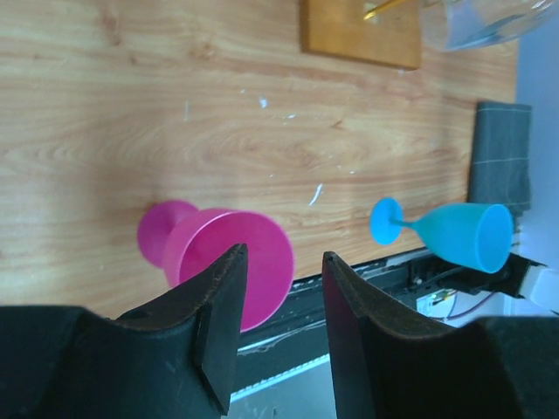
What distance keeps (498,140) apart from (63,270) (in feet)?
2.431

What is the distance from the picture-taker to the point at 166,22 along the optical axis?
0.335 meters

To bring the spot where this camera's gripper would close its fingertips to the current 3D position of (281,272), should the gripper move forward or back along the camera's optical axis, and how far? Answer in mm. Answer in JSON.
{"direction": "forward", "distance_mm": 103}

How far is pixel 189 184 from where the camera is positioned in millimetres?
366

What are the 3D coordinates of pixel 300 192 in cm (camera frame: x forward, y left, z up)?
(44.6, -2.1, 2.6)

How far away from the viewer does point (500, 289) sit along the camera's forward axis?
523 millimetres

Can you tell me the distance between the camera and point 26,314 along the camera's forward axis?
0.112ft

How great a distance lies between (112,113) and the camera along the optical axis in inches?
12.54

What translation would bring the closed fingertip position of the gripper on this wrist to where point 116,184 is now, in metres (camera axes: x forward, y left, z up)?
(0.178, 0.162, 0.046)

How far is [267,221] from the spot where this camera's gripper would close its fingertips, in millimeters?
88

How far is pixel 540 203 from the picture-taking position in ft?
2.495

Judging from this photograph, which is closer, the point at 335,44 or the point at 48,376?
the point at 48,376

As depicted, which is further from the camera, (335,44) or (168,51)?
(335,44)

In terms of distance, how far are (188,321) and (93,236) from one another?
0.301 m

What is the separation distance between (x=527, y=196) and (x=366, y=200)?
1.506 ft

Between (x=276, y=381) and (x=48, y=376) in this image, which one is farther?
(x=276, y=381)

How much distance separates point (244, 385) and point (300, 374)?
88 millimetres

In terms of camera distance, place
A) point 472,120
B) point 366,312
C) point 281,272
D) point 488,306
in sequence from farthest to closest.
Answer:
point 488,306 > point 472,120 > point 281,272 > point 366,312

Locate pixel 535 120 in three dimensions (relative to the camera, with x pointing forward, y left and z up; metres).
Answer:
(0.742, -0.553, 0.204)

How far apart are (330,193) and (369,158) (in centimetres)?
9.0

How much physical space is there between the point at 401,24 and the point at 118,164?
16.92 inches

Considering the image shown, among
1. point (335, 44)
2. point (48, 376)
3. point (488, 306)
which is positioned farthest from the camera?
point (488, 306)

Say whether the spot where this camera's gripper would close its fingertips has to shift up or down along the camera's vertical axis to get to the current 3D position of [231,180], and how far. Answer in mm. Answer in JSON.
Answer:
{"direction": "up", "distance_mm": 56}

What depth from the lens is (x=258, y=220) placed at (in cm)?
23.8

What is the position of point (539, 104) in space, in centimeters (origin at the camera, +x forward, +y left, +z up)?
(73.3, -55.4, 23.6)

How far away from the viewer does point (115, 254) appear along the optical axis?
334mm

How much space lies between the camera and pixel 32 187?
0.957 feet
